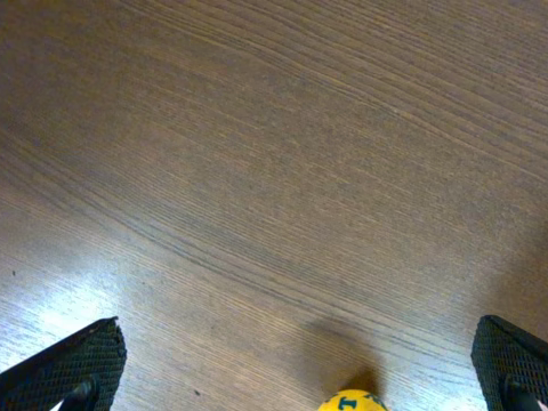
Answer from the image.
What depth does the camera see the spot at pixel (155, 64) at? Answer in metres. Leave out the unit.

0.288

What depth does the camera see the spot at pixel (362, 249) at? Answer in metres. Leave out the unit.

0.276

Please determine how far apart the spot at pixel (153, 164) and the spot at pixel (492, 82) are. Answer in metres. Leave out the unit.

0.256

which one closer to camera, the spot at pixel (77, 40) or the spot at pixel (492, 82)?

spot at pixel (492, 82)

